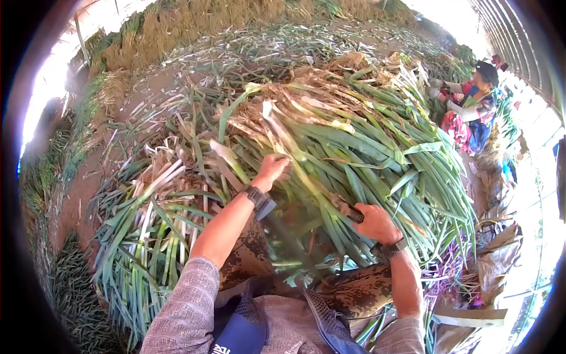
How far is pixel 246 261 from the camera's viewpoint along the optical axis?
479mm

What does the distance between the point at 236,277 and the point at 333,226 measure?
339mm

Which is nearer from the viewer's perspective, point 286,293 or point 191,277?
point 191,277

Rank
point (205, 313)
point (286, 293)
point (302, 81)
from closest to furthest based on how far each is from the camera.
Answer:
point (205, 313) → point (286, 293) → point (302, 81)

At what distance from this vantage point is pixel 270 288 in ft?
1.427

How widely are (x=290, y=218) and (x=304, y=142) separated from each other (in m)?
0.269

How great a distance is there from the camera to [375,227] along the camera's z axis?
401mm

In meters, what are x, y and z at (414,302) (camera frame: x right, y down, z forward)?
(0.270, 0.278, 0.275)

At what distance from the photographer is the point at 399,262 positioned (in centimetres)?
34.2

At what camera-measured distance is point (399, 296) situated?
30.8 centimetres

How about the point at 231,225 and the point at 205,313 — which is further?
the point at 231,225

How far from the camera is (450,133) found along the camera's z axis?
0.917 m

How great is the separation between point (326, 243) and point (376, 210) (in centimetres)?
23.4

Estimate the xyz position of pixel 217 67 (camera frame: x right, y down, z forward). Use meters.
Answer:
(-0.716, -1.034, 1.320)

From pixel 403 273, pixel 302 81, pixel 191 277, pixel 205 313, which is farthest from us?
pixel 302 81

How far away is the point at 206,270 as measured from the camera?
0.255 metres

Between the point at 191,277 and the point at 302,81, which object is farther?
the point at 302,81

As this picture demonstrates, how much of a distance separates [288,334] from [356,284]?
0.946 ft

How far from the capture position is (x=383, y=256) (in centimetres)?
39.3

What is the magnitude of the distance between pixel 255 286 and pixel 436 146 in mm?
707

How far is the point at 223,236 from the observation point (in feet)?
1.115

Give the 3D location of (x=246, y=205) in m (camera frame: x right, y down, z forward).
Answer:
(-0.115, 0.061, 0.411)

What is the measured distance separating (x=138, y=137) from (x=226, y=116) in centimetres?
100.9
